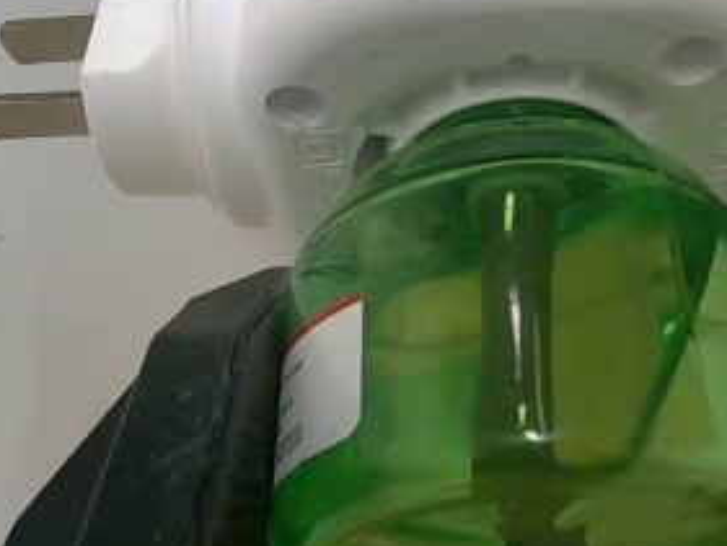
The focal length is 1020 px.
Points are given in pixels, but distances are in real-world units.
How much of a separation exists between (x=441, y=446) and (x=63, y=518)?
24 mm

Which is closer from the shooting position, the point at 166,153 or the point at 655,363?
the point at 655,363

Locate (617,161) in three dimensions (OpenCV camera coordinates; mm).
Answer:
(18, -8, 72)

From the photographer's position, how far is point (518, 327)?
65mm

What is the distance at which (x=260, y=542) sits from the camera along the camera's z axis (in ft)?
0.240

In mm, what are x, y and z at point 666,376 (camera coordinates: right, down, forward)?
(19, 7, 65)

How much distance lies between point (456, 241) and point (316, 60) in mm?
24

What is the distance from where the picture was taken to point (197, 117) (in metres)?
0.100

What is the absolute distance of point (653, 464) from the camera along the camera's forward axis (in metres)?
0.062

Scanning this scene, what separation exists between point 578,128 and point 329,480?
3.1 centimetres

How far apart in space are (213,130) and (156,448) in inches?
1.58

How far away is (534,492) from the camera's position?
0.064 meters

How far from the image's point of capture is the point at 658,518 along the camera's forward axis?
0.219 ft

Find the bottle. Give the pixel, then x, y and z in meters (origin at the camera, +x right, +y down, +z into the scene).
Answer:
(544,415), at (0.011, 0.009, 0.062)

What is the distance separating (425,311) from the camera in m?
0.068

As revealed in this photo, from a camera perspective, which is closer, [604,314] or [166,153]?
[604,314]

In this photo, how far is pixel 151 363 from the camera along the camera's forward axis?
0.249ft
